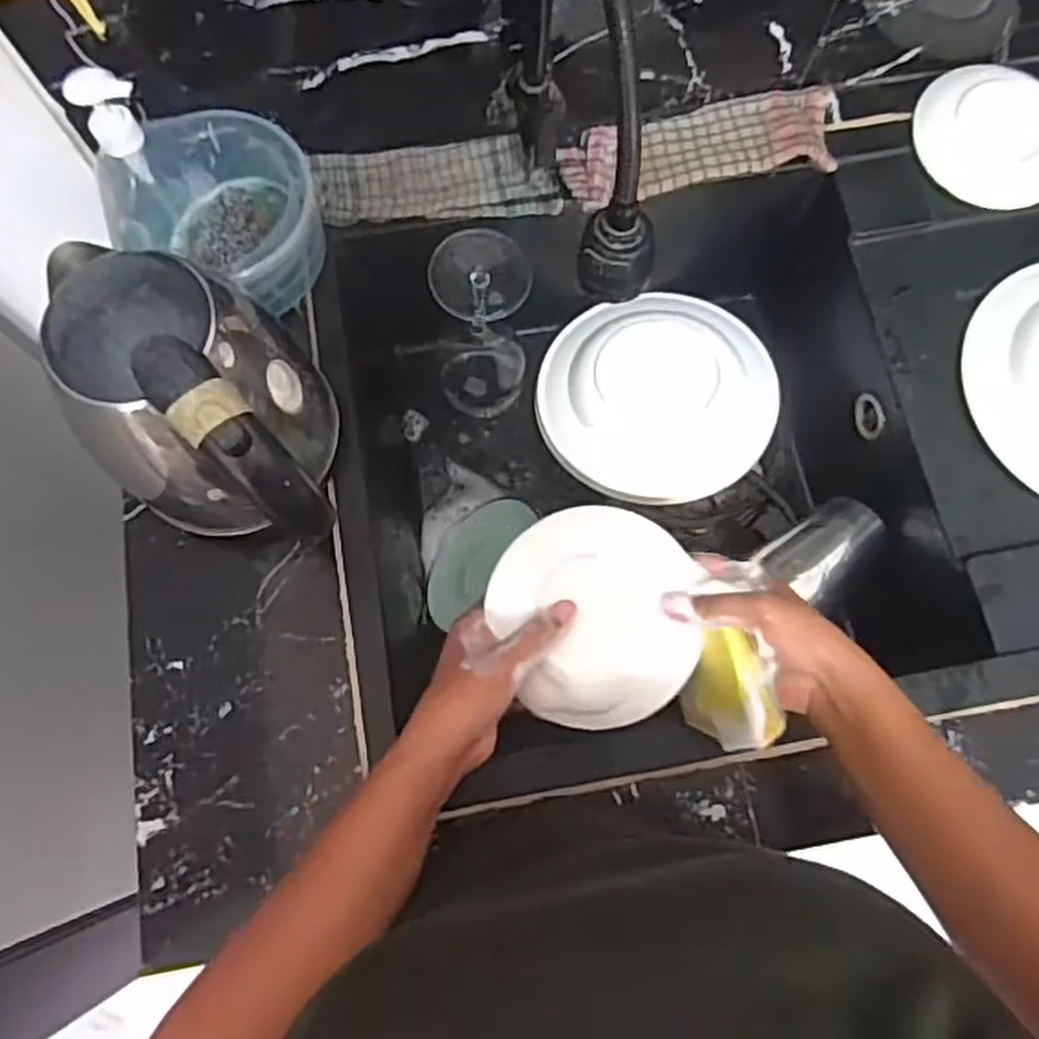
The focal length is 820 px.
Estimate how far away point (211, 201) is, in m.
0.606
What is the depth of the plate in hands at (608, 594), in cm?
51.7
